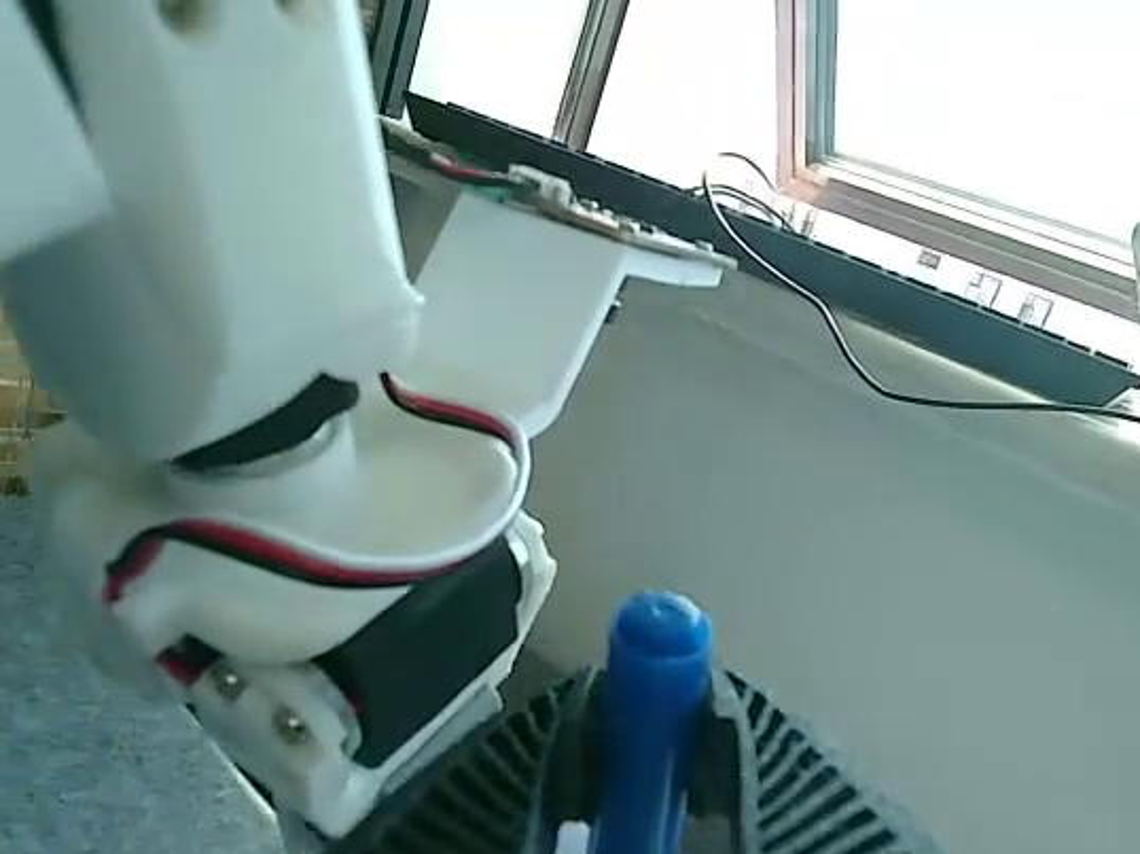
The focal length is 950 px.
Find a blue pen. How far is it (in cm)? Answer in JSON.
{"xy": [657, 683], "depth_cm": 11.5}
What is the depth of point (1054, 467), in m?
0.393
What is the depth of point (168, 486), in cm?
11.9
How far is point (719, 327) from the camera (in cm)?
49.2
